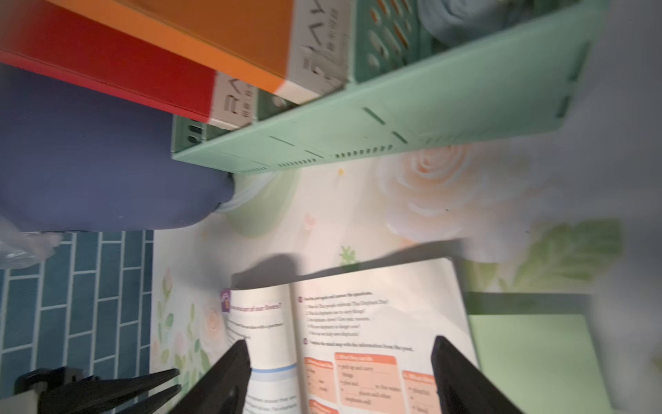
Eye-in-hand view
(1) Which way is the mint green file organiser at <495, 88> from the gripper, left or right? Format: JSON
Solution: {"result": "right"}
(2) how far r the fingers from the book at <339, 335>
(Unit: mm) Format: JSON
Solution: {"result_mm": 127}
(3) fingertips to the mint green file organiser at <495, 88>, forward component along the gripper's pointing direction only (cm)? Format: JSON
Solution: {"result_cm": 4.8}
